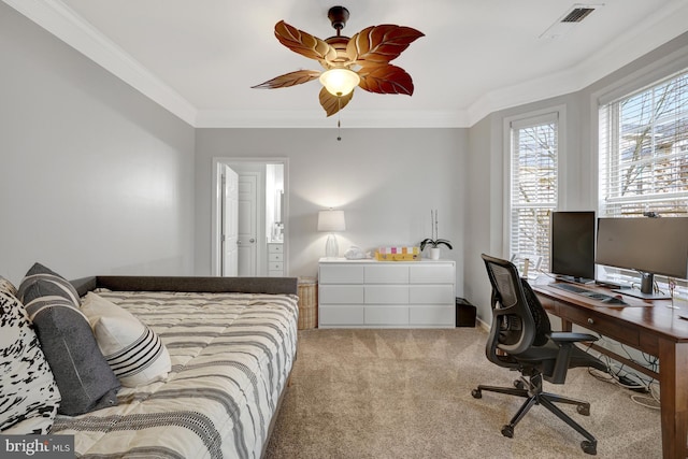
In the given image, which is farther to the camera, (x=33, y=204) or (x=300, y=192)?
(x=300, y=192)

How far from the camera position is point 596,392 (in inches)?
90.6

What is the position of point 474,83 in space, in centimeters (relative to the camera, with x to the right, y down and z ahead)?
(131, -147, 326)

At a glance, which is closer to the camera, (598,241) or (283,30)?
(283,30)

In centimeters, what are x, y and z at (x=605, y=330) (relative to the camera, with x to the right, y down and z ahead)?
(144, 55, 178)

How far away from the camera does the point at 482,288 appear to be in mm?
3756

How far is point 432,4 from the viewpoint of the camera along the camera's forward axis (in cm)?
207

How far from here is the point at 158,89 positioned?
323cm

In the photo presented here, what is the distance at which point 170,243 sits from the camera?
3.56 metres

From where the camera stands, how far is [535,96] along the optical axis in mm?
3229

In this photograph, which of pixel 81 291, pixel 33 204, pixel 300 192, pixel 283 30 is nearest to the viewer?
pixel 283 30

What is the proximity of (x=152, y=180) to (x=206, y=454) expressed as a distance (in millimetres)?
2970

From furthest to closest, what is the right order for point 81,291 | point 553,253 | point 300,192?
1. point 300,192
2. point 553,253
3. point 81,291

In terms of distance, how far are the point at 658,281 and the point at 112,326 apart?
331 cm

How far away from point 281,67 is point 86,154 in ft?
5.53

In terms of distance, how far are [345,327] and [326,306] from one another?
319mm

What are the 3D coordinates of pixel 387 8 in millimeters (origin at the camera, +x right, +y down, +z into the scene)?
(282, -1437, 2105)

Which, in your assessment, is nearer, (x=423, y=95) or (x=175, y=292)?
(x=175, y=292)

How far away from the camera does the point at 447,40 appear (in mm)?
2479

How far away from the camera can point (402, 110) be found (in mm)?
3986

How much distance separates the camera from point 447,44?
8.32 ft

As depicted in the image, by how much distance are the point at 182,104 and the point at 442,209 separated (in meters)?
3.33

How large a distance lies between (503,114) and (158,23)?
3240 millimetres
